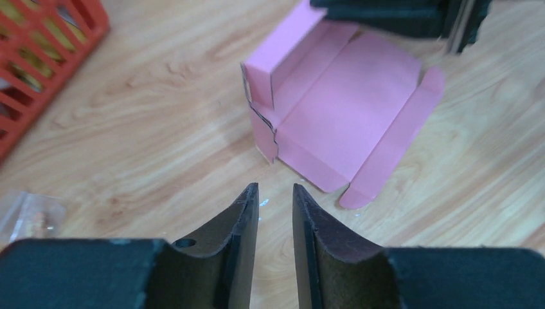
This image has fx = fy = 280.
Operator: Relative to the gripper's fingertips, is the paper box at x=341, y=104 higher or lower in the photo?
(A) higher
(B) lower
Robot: (A) higher
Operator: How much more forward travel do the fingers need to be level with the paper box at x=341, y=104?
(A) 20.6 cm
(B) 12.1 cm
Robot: (B) 12.1 cm
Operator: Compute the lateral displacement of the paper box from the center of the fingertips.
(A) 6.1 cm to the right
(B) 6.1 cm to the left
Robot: (A) 6.1 cm to the right
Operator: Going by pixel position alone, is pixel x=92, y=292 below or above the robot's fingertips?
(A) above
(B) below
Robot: (B) below
